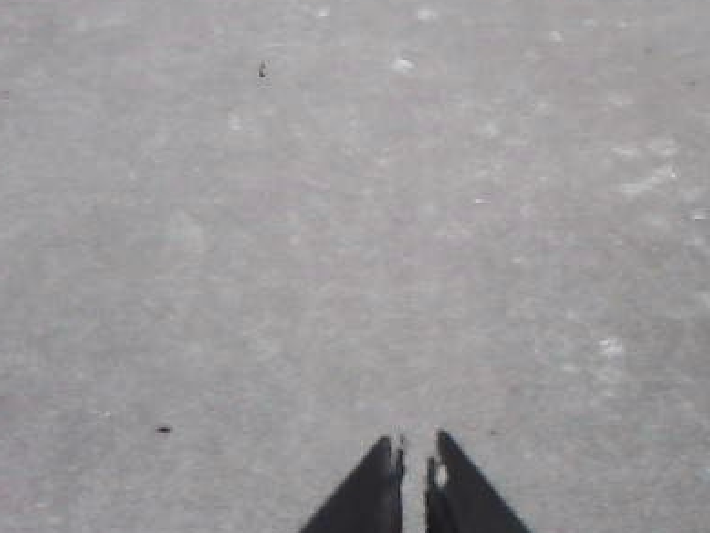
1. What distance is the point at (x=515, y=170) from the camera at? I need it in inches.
About 15.1 in from the camera.
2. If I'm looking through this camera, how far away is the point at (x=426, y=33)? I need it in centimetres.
Roughly 50.5 cm from the viewpoint.
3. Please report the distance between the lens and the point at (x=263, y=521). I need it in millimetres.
Around 236 mm.
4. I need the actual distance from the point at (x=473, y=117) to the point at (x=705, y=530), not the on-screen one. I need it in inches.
Somewhere around 9.7 in.
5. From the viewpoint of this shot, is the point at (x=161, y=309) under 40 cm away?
Yes.
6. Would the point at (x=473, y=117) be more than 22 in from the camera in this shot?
No.
